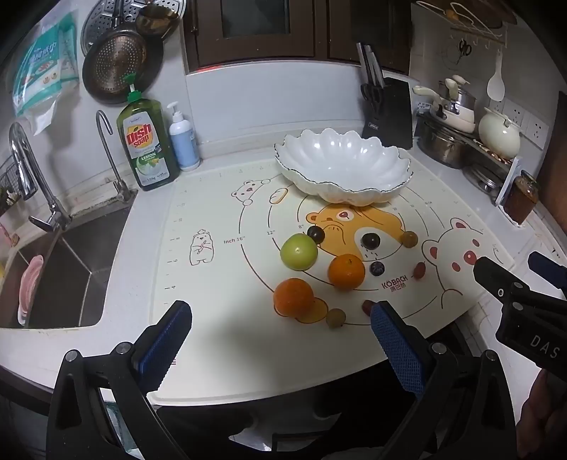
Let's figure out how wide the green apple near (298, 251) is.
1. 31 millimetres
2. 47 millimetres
2
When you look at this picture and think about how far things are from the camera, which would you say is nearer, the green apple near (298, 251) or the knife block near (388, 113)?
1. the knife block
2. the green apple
2
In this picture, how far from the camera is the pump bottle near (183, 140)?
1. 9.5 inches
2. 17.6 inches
2
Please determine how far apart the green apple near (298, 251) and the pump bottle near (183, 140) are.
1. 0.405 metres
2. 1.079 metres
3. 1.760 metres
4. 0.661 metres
1
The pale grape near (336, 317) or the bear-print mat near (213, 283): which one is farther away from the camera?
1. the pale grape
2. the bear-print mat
2
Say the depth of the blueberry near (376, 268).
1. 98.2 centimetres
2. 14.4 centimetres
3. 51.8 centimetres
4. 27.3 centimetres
4
